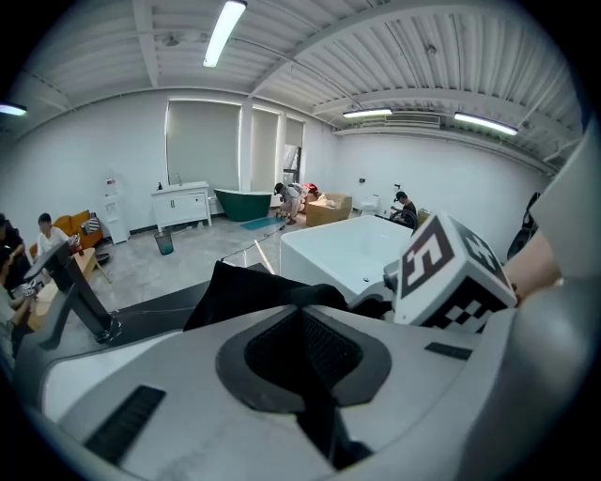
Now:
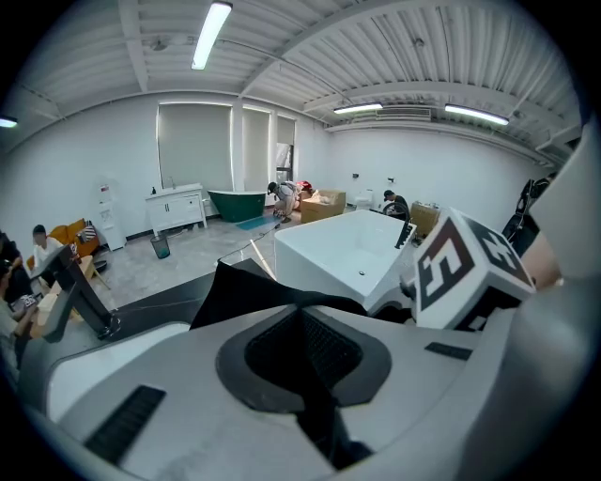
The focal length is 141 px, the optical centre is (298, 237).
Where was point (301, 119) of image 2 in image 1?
[310, 122]
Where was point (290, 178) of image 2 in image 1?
[297, 181]
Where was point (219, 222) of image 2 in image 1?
[224, 220]
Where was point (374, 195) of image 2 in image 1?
[380, 201]
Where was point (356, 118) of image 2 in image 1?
[365, 123]
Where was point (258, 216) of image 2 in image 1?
[263, 217]
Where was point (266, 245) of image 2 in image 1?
[270, 246]
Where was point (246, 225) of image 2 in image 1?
[251, 226]
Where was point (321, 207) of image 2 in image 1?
[327, 210]
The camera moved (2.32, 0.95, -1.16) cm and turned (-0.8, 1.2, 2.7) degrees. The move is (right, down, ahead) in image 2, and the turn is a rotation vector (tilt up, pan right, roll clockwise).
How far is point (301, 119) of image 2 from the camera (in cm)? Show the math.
Same point in image 1: (310, 122)
Lens distortion: too large to triangulate
Depth by eye ≈ 353.3 cm
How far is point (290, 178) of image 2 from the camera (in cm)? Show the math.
Same point in image 1: (297, 181)
Lens distortion: small
Without the rotation = (297, 181) rotated by (0.8, -1.2, -2.7) degrees = (291, 179)
Parallax in x = 291 - 290 = 1 px, too small to triangulate
Depth by eye ≈ 432.6 cm
